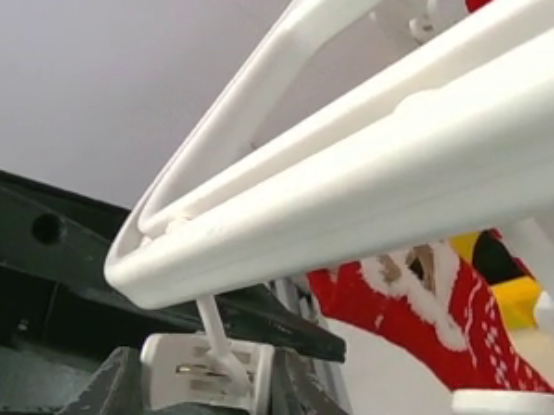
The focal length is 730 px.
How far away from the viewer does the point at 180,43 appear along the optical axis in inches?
27.23

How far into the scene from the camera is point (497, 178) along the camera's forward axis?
8.0 centimetres

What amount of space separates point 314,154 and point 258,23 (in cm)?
60.8

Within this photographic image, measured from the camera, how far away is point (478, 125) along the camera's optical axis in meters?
0.08

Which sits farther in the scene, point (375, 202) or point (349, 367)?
point (349, 367)

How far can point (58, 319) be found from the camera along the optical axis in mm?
187

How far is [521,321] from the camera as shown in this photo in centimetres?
56.1

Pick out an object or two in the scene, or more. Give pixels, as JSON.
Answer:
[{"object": "hanger", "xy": [525, 119]}]

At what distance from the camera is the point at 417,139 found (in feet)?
0.28

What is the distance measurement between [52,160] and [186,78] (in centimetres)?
16.6

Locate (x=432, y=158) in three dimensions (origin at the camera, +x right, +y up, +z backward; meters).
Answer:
(0.017, 0.005, -0.083)

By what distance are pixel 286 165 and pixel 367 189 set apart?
0.02 m

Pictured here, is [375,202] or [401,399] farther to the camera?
[401,399]

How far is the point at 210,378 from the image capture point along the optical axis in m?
0.14

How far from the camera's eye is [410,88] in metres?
0.09

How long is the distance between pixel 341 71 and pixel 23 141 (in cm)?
32.7

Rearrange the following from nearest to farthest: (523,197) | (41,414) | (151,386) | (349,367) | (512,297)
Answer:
(523,197) → (151,386) → (41,414) → (512,297) → (349,367)

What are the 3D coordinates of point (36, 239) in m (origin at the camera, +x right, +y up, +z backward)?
(-0.062, -0.008, -0.183)
